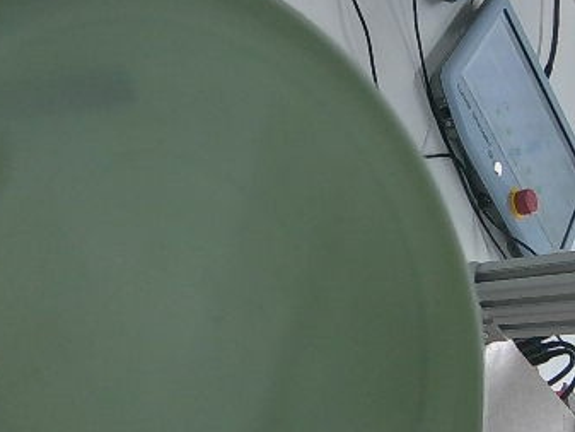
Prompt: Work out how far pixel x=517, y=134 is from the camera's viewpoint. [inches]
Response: 34.8 in

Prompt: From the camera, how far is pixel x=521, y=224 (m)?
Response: 0.845 m

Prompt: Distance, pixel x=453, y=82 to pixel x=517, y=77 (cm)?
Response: 15.3 cm

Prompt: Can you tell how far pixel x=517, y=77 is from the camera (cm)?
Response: 90.6 cm

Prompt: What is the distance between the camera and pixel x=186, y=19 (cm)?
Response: 18.0 cm

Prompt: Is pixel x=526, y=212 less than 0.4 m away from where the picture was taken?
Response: no

